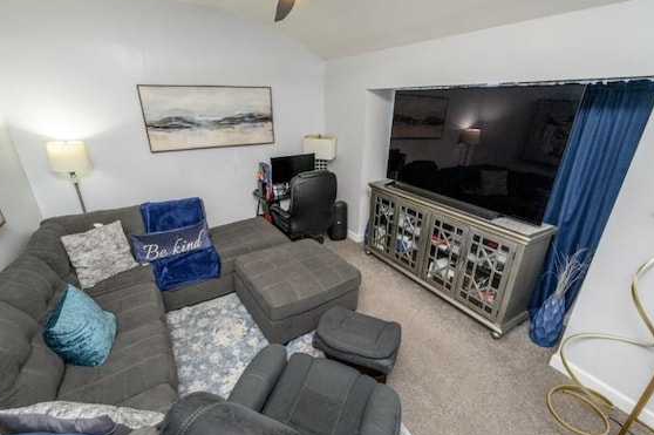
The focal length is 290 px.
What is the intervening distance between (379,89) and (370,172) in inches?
36.2

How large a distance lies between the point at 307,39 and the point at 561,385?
373 centimetres

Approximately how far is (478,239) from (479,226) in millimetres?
107

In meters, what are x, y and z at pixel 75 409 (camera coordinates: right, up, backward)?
(-0.87, -0.67, -0.97)

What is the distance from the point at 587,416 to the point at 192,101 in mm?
3959

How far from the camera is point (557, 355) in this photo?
1981 millimetres

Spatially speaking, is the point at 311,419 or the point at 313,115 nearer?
the point at 311,419

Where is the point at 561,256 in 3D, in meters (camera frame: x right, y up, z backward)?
(1.77, -0.29, -2.23)

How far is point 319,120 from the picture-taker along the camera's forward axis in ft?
12.8

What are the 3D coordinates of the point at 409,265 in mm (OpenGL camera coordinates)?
(818, -481, -2910)

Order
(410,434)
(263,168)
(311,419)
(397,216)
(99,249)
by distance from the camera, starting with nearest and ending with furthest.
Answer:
1. (311,419)
2. (410,434)
3. (99,249)
4. (397,216)
5. (263,168)

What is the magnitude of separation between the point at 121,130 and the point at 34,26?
0.90 meters

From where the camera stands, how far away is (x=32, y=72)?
229cm

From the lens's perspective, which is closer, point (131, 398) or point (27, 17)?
point (131, 398)

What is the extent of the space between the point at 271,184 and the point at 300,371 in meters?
2.42

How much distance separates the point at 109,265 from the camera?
220 centimetres

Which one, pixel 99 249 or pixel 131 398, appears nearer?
pixel 131 398

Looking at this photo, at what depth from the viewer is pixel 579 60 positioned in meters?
1.69

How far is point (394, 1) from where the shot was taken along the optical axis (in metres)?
2.10

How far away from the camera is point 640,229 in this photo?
154cm

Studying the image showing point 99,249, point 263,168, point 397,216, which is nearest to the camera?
point 99,249

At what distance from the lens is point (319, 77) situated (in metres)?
3.74

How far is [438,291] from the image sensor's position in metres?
2.63
